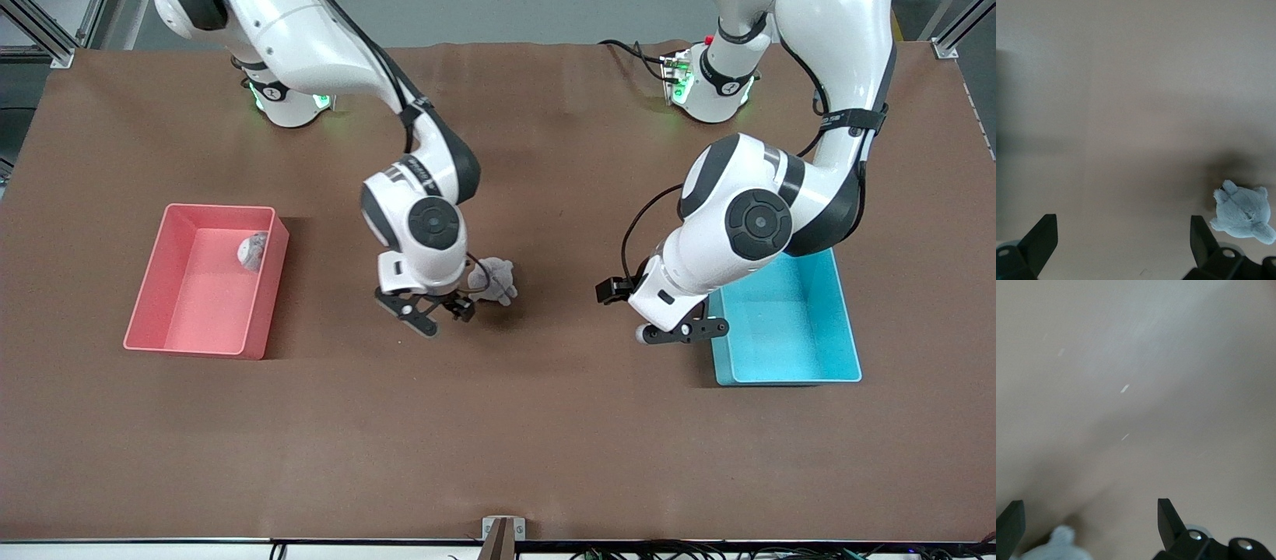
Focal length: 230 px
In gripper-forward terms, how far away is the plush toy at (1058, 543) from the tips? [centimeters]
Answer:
about 8.5 cm
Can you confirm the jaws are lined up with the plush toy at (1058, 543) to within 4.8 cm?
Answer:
no
